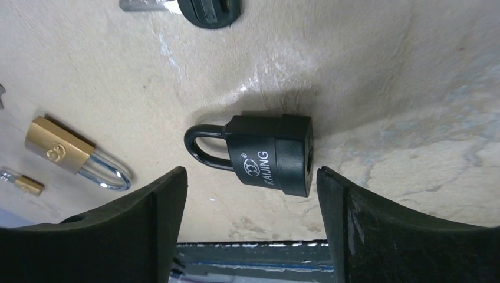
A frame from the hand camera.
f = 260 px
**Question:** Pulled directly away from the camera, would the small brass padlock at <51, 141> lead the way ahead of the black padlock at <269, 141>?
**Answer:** Yes

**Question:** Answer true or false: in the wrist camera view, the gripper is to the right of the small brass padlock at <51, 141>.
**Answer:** True

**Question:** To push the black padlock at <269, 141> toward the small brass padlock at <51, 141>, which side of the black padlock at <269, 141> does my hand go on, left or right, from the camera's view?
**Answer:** Right

